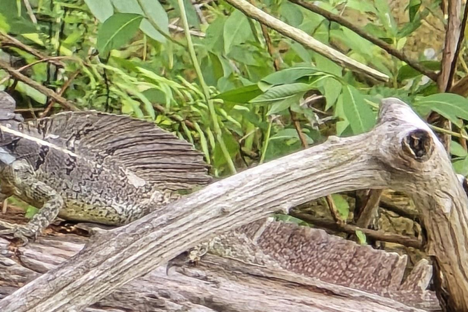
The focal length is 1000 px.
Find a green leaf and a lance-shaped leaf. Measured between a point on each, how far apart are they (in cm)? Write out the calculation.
Green leaf: pixel (290, 75), depth ≈ 86.0 cm
Lance-shaped leaf: pixel (357, 110), depth ≈ 82.8 cm
Offset across the image ≈ 6.3 cm
Depth offset = 86.0 - 82.8 = 3.2 cm
Straight-line distance = sqrt(offset across the image^2 + depth offset^2) = sqrt(6.3^2 + 3.2^2) = 7.1 cm
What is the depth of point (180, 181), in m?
0.928
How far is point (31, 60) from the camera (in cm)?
116.4
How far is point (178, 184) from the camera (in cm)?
93.0
